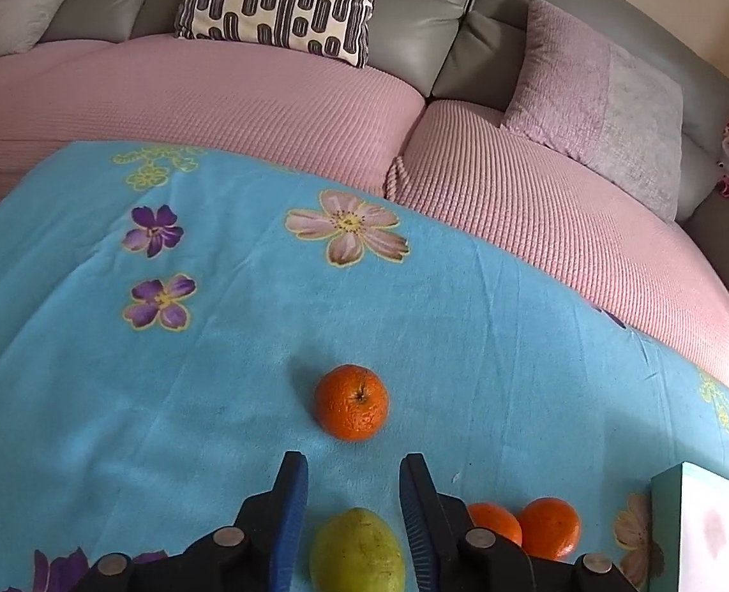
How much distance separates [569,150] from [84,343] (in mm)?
724

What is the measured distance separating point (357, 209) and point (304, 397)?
163mm

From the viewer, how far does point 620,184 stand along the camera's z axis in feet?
1.96

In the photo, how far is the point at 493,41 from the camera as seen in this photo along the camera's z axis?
2.266 ft

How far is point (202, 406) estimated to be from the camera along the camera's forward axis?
16.8 cm

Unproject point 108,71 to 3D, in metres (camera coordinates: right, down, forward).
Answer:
(-0.383, -0.373, 0.442)

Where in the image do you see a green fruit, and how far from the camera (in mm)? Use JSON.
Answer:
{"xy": [357, 571], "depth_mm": 105}

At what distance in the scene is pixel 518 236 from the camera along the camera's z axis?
0.38 m

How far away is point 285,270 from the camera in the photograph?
240 mm

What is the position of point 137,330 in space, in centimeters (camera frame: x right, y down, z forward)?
(-12.0, 1.5, 18.3)

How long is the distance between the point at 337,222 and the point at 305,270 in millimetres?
57

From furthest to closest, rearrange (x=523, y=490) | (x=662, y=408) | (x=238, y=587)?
(x=662, y=408), (x=523, y=490), (x=238, y=587)

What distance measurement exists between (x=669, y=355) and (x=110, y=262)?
1.630ft

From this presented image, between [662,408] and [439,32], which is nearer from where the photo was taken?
[662,408]

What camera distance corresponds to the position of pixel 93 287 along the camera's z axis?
19.0 centimetres

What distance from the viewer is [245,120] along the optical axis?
0.39m

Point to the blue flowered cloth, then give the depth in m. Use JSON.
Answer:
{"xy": [88, 358], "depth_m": 0.163}

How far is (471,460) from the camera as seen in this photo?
19.0 cm

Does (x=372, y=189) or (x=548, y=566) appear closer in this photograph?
(x=548, y=566)
